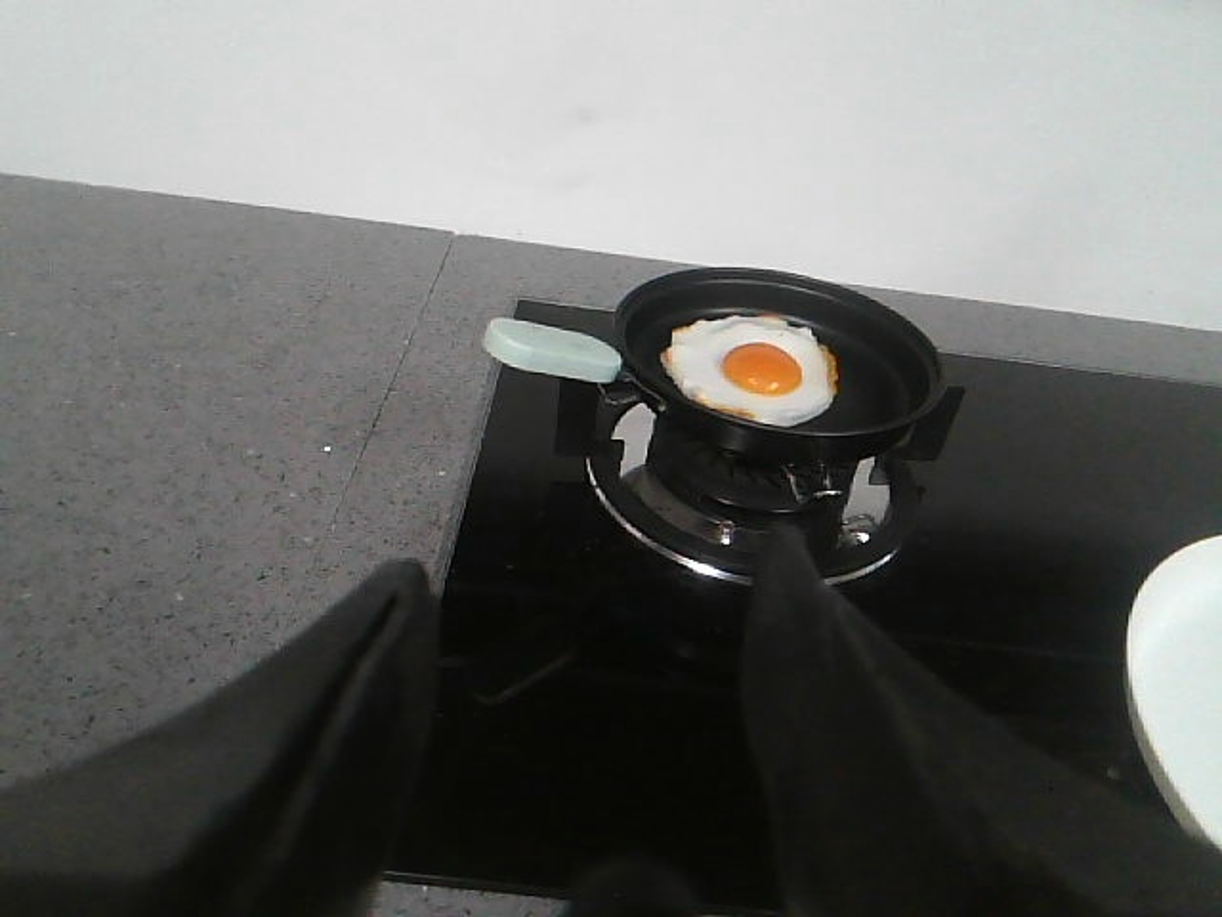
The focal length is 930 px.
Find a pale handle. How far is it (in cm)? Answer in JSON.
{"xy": [550, 348], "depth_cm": 38.8}
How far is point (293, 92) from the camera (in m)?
0.673
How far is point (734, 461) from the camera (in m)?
0.462
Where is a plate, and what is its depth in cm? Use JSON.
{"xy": [1179, 698], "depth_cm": 36.3}
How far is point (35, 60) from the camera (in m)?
0.665
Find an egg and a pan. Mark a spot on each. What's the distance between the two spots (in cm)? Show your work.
Egg: pixel (751, 367), depth ~ 46.6 cm
Pan: pixel (900, 371), depth ~ 48.6 cm
Difference in the image plane ~ 8.0 cm
Depth difference = 48.6 - 46.6 = 2.0 cm
Straight-line distance = sqrt(difference in the image plane**2 + depth difference**2) = sqrt(8.0**2 + 2.0**2) = 8.2 cm
